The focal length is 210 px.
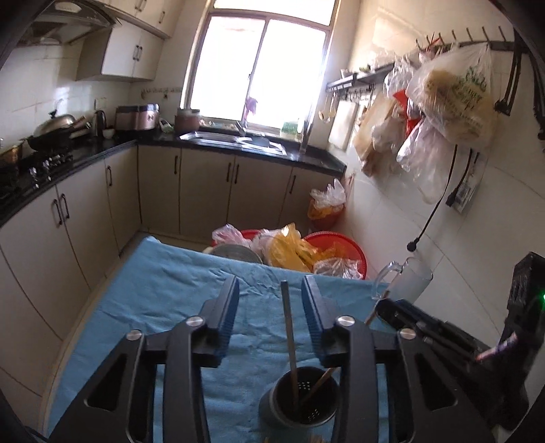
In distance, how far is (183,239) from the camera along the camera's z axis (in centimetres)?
157.6

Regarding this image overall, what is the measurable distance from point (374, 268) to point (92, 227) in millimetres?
1473

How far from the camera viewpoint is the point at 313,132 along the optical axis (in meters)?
1.62

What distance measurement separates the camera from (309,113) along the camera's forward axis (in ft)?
5.19

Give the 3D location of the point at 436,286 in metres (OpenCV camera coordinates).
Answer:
(0.496, 0.179, 0.463)

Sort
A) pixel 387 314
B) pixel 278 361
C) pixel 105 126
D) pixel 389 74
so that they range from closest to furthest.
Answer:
pixel 387 314 < pixel 278 361 < pixel 389 74 < pixel 105 126

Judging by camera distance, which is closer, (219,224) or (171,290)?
(171,290)

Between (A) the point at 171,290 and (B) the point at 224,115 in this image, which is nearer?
(A) the point at 171,290

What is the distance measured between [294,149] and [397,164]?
1.00 metres

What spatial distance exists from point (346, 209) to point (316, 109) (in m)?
0.92

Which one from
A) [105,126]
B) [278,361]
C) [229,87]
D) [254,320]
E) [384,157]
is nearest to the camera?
[278,361]

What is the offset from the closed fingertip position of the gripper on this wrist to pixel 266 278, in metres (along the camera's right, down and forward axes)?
(-0.010, 0.083, 0.337)

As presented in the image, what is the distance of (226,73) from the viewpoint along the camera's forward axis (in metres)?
1.50

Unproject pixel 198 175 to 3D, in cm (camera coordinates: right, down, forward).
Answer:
(-48.8, -34.5, 132.1)

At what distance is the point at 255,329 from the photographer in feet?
1.15

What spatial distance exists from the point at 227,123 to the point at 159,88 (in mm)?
772

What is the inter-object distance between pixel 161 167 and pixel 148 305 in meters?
1.23

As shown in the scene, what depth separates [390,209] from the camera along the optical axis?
78.0 cm

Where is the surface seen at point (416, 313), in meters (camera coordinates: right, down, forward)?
(0.126, 0.075, 0.138)

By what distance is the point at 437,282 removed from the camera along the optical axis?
0.47 metres

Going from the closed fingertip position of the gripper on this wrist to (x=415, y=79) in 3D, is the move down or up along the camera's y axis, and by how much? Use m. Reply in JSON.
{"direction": "up", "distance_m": 0.411}

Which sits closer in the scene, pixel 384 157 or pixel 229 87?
pixel 384 157

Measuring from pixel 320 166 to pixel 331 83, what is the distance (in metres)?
0.76

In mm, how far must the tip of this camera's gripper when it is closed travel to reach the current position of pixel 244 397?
246

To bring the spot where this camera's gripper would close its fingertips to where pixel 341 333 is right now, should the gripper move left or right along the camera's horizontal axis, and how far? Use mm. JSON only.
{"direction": "right", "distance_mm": 29}

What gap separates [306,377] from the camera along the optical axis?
20.4 cm

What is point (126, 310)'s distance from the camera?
29.6 centimetres
